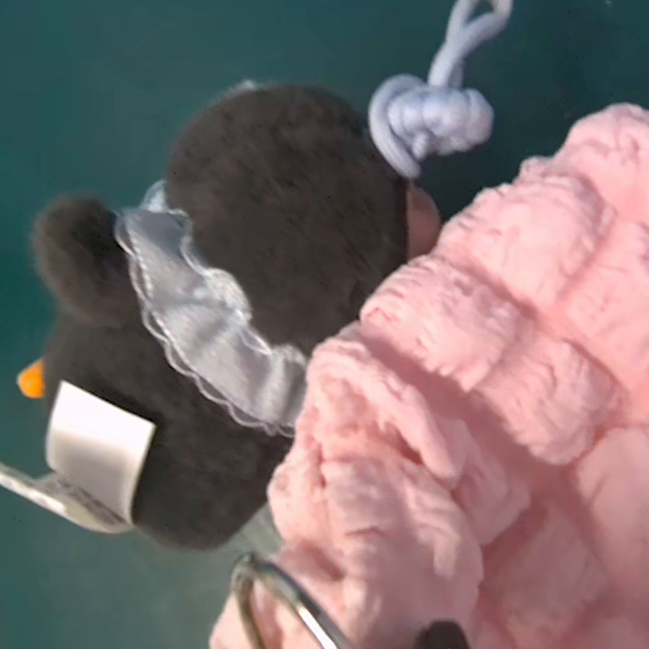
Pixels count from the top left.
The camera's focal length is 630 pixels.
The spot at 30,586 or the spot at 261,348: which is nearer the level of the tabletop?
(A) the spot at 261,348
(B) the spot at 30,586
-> B
